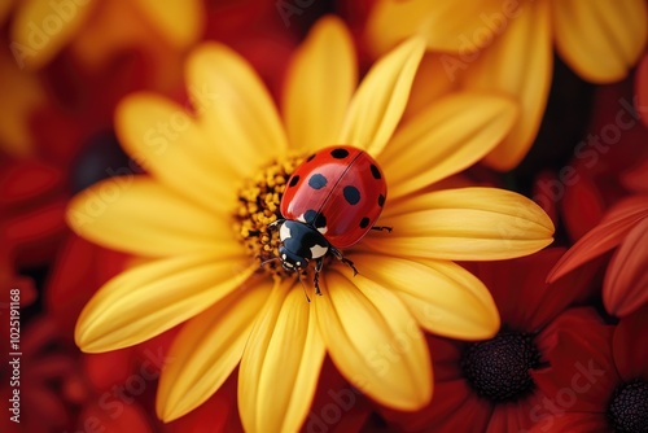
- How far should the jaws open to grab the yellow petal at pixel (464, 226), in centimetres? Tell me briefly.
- Looks like 0.4 cm.
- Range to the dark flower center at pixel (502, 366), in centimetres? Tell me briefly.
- Looks like 6.6 cm.
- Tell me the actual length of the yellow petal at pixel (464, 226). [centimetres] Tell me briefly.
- It's about 1.0 cm long.
